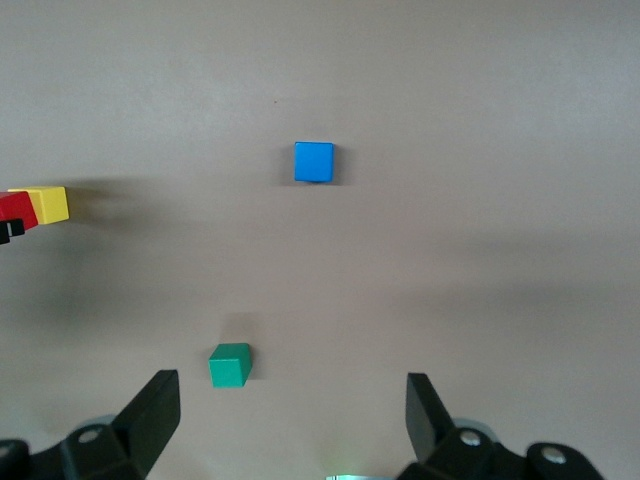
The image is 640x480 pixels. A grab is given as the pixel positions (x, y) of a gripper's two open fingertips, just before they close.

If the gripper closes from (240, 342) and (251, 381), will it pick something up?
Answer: Yes

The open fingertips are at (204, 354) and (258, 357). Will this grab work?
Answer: Yes

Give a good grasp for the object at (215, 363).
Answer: [[213, 341], [250, 382]]

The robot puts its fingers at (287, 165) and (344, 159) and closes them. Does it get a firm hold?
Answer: Yes

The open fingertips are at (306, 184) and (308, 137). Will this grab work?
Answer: Yes

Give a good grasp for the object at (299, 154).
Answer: [[290, 160], [340, 161]]

